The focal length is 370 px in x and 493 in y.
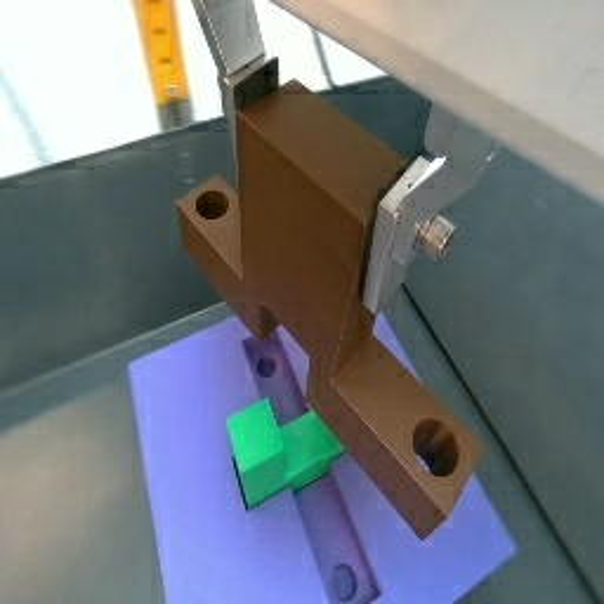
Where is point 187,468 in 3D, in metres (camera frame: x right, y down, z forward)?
(-0.082, 0.096, 0.281)

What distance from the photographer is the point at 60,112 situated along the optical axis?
1.108 feet

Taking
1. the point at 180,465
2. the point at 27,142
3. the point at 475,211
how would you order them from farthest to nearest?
the point at 475,211 > the point at 27,142 > the point at 180,465

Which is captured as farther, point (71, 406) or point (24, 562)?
point (71, 406)

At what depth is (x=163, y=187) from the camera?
349mm

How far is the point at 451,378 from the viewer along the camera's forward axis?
385 mm

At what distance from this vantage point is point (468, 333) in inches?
14.96

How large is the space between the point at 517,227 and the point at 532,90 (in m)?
0.35

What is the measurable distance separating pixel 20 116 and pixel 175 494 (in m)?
0.29

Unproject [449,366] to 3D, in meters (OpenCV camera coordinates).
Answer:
(0.165, 0.052, 0.392)

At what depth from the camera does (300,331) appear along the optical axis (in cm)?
16.7

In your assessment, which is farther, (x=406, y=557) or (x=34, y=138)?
(x=34, y=138)

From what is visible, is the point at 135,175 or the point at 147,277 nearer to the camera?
the point at 135,175

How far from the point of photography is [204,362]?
32.5 cm

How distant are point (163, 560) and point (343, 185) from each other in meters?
0.23

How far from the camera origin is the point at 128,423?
35.2 centimetres

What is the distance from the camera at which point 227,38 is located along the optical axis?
0.13 meters

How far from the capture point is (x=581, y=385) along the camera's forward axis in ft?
1.02

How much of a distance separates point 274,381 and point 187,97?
22.6cm

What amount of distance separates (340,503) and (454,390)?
167 millimetres

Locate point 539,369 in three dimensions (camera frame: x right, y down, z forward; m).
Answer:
(0.222, 0.046, 0.332)

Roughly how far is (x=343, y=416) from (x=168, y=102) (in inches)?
11.91

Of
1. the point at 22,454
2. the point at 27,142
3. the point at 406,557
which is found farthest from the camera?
the point at 22,454
